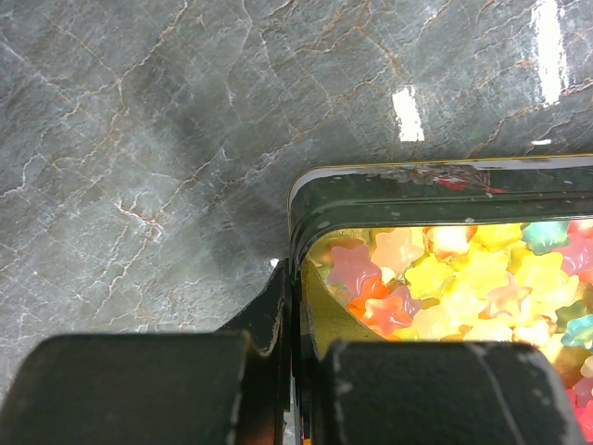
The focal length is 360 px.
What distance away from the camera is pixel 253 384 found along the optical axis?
43 mm

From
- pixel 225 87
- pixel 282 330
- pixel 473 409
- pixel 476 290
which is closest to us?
pixel 473 409

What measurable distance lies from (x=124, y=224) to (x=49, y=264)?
0.039m

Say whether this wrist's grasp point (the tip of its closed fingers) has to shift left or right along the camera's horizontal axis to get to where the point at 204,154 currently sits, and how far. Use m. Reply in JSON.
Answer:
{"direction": "left", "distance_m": 0.037}

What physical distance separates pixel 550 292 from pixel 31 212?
227 mm

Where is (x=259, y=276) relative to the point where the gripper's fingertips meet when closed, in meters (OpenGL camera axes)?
(-0.018, -0.006, -0.019)

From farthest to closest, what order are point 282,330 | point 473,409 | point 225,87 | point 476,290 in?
point 476,290 > point 225,87 > point 282,330 > point 473,409

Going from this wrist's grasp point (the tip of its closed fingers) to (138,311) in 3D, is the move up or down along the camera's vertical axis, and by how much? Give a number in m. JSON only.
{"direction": "down", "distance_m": 0.022}

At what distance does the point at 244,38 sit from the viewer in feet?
0.432

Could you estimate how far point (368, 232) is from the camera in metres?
0.148

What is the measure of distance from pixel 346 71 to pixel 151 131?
0.258 feet

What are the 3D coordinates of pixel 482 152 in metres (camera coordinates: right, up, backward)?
(0.078, 0.031, -0.157)

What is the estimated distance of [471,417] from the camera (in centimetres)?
2.9

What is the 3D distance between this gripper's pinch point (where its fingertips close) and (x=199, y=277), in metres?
0.048

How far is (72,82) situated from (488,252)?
17.8 cm

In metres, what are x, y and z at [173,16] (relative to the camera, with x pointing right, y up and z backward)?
(-0.045, 0.073, -0.127)

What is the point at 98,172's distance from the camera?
0.144 meters

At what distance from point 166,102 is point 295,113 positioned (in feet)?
0.161

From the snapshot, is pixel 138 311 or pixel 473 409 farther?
pixel 138 311

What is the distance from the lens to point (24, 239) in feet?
0.495

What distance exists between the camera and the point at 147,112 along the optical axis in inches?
5.42

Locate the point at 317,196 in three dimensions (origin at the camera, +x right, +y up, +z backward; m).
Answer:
(0.005, 0.010, -0.125)

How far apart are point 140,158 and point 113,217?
2.9 cm

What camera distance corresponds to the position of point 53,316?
0.541 feet

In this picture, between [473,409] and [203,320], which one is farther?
[203,320]

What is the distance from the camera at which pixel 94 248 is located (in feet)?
0.510

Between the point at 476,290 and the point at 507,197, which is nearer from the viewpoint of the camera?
the point at 507,197
